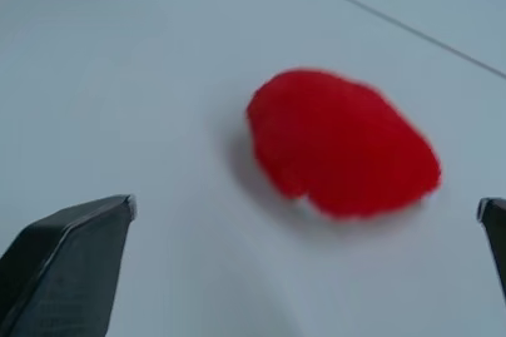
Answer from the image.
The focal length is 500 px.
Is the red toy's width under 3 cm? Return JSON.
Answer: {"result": false}
